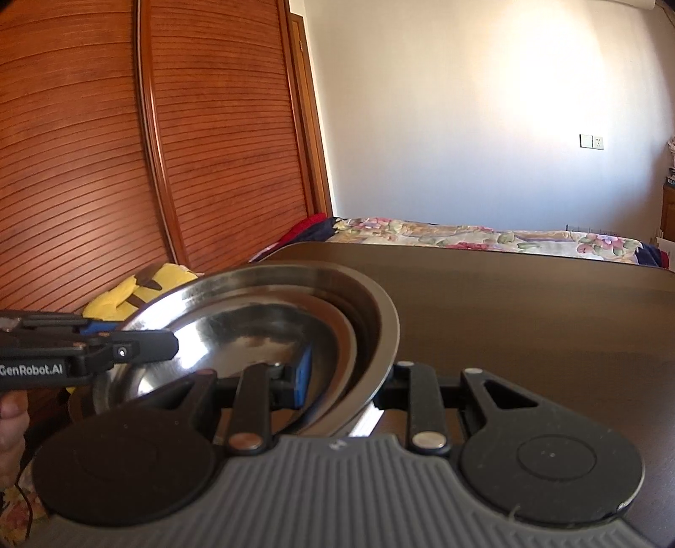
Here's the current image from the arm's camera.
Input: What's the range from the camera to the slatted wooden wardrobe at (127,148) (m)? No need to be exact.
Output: 0.68 m
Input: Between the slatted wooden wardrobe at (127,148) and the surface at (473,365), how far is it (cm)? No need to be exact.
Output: 95 cm
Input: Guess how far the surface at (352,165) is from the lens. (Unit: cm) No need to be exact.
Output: 223 cm
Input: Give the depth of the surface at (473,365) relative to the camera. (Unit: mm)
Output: 223 mm
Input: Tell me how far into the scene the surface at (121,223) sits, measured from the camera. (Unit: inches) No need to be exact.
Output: 28 in
